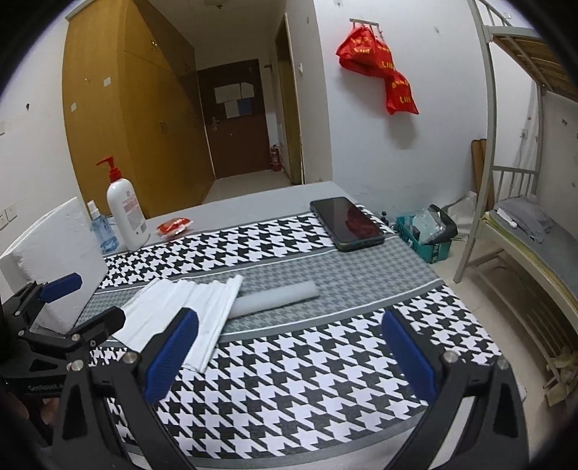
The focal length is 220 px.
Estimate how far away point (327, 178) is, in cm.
142.9
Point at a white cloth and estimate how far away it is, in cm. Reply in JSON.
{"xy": [207, 307], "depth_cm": 23.2}
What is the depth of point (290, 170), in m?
2.805
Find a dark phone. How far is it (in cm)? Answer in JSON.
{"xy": [347, 222], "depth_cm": 34.3}
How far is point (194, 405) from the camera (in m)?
0.141
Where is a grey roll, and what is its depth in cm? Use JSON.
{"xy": [276, 298], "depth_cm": 23.2}
